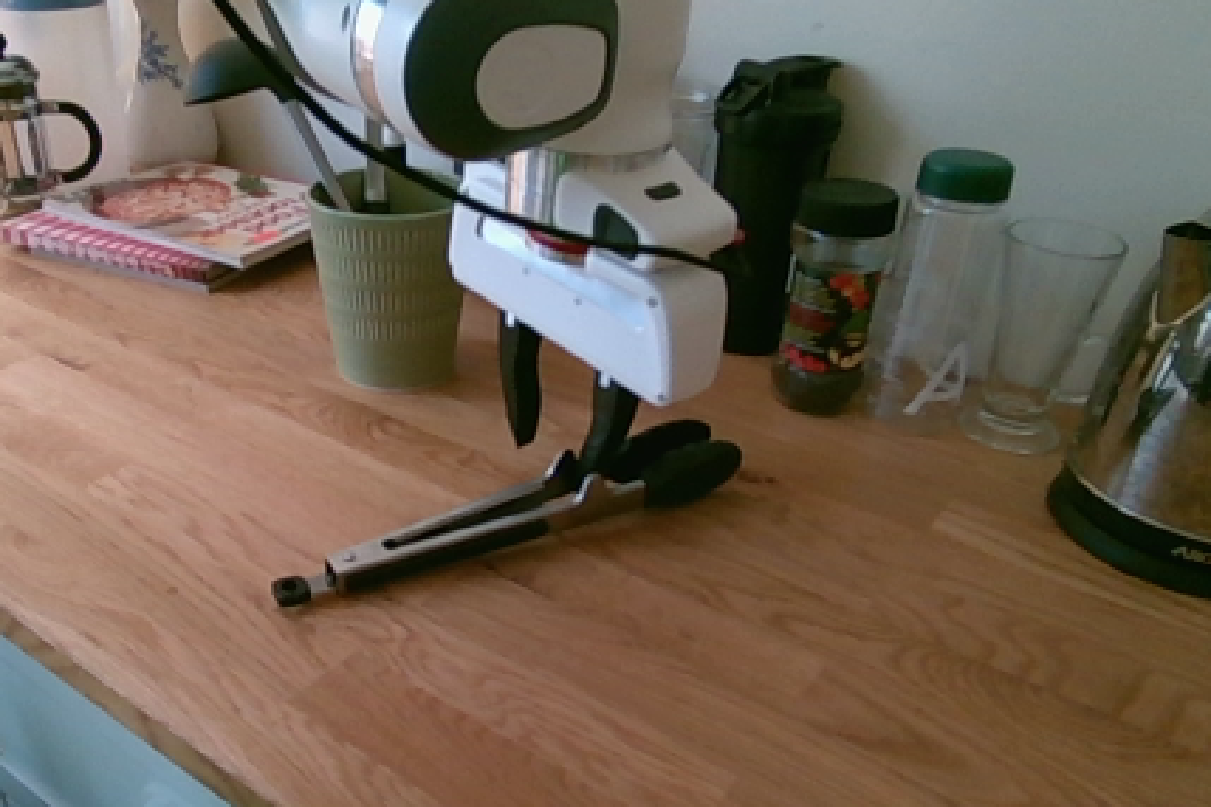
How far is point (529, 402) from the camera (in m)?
0.730
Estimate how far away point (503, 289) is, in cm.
67.8
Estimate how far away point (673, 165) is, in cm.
59.0
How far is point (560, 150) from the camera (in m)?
0.566
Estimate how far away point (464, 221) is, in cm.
68.9
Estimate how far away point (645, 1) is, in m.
0.523
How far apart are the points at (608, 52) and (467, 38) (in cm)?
7.5
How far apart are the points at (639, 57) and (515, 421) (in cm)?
26.0
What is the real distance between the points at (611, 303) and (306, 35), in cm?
20.9
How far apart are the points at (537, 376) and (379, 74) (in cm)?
26.5
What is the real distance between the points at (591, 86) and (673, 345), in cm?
13.6
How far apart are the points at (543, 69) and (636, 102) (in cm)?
7.8
